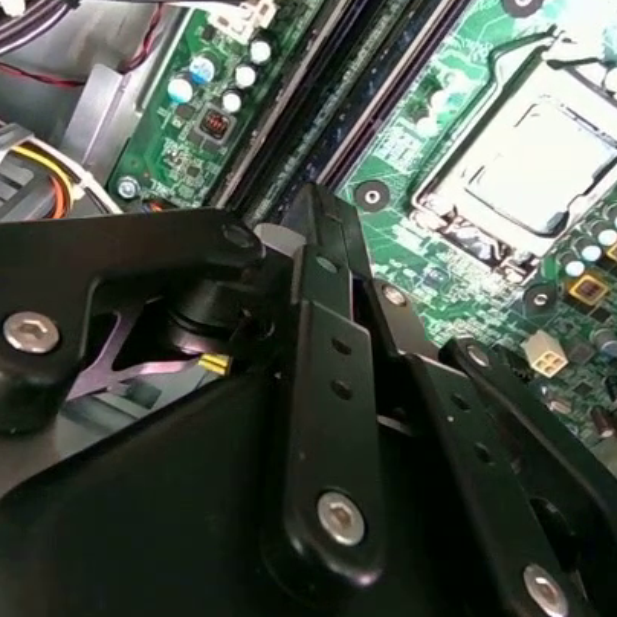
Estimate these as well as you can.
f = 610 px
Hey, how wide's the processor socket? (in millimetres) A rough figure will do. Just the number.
71
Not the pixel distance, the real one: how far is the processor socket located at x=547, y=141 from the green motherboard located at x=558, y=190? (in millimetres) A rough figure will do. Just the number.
18
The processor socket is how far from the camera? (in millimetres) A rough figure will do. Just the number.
188
